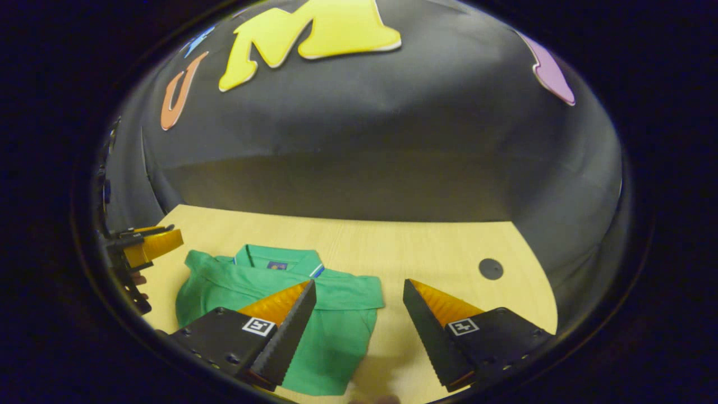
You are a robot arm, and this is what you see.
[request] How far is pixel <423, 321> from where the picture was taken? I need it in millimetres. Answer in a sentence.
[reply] The camera sees pixel <423, 321> at a depth of 88 mm.
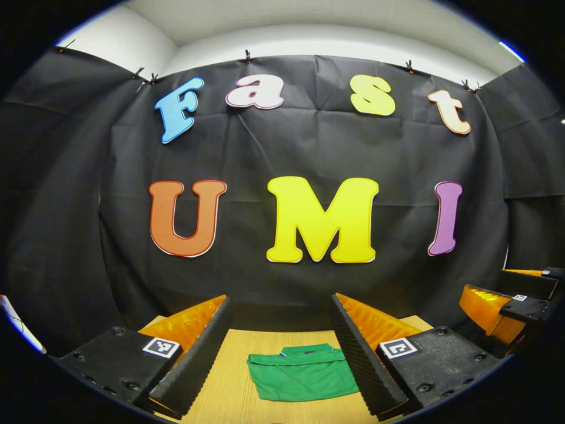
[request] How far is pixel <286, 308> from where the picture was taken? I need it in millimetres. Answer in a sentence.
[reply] The camera sees pixel <286, 308> at a depth of 520 mm.
